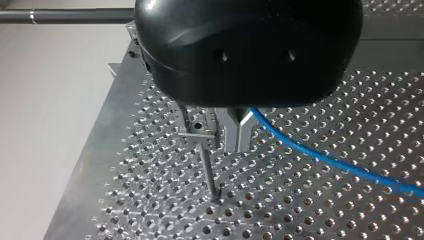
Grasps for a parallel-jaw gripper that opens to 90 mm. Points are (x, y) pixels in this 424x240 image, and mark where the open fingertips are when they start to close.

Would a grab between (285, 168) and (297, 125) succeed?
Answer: No

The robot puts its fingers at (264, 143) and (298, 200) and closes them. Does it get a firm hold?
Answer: No

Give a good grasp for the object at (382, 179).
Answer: [[336, 195], [342, 151]]

